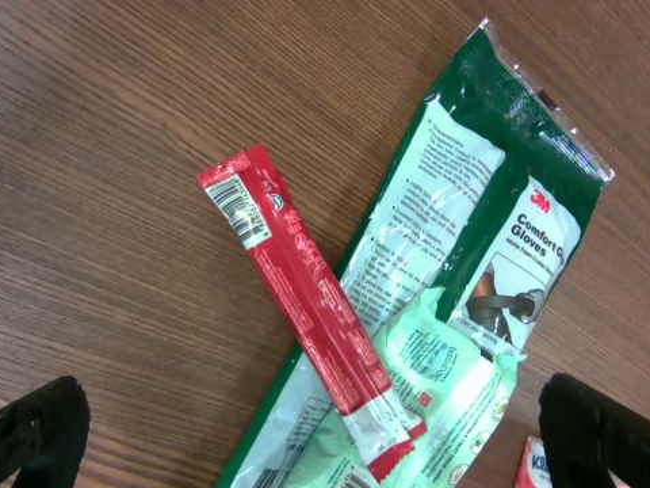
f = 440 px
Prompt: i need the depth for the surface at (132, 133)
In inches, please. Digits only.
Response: 7.0

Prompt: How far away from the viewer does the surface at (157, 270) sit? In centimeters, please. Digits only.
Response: 18.7

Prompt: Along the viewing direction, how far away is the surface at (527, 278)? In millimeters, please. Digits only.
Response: 242

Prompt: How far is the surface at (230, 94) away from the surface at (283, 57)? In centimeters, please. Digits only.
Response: 3.0

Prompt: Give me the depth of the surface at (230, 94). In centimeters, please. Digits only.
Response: 19.0

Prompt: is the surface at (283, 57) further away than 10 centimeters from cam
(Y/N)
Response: Y

